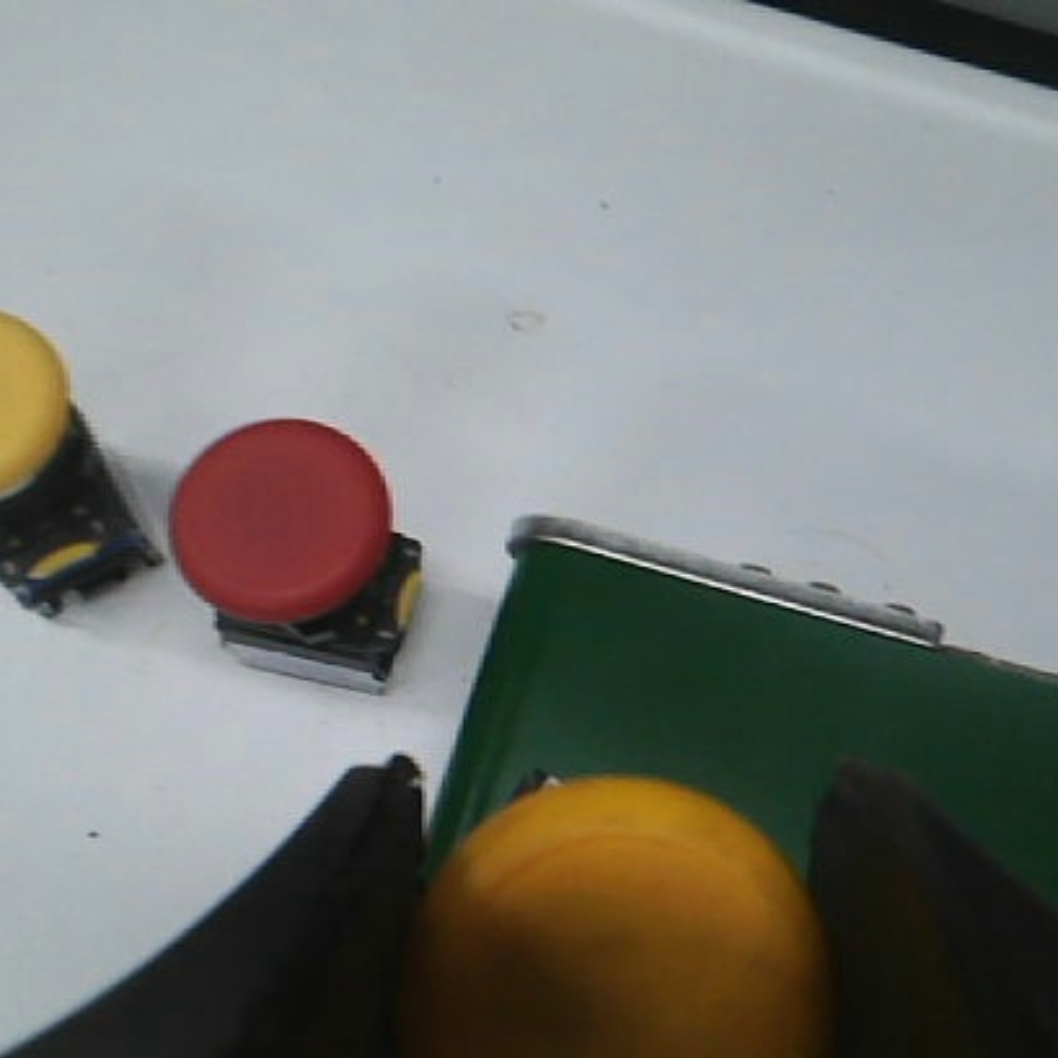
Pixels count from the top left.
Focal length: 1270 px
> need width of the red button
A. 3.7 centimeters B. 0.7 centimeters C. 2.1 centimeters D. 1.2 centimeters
A.
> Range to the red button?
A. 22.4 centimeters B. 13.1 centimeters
A.
